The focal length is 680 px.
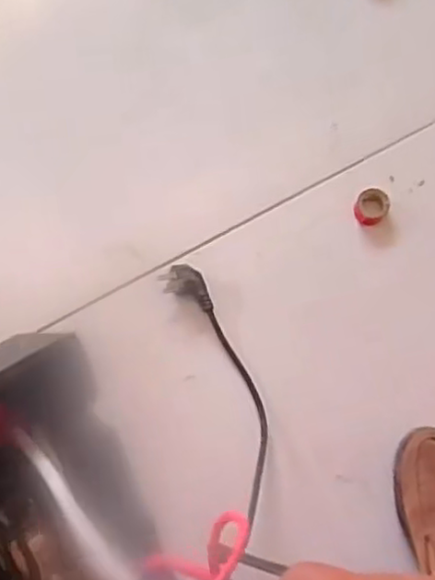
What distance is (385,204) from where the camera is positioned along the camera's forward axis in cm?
80.3

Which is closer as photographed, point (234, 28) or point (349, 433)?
point (349, 433)

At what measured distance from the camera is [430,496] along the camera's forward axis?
680 mm

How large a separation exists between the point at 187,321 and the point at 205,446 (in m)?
0.134

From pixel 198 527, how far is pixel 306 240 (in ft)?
1.113

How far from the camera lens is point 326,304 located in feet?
2.554

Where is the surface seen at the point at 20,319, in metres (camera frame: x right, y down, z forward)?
(-0.214, 0.031, 0.730)

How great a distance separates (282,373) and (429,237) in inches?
9.56

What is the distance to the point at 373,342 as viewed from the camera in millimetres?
775

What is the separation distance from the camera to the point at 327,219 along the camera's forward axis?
0.804 m

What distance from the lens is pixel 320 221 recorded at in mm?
800

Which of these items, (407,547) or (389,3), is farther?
(389,3)

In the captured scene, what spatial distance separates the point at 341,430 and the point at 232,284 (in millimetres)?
195

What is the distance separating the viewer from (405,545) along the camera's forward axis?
0.683 m

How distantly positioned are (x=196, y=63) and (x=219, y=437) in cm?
48.7

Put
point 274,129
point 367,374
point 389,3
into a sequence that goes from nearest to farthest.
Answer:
point 367,374
point 274,129
point 389,3

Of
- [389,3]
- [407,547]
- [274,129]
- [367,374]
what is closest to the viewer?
[407,547]

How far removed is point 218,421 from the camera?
71.1 cm

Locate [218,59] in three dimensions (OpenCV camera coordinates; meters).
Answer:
(0.002, -0.306, 0.891)

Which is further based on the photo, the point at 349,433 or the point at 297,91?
the point at 297,91

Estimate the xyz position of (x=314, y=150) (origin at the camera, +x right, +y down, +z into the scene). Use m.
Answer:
(0.120, -0.172, 0.834)

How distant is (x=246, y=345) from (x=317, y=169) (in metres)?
0.238

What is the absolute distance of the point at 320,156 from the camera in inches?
32.74
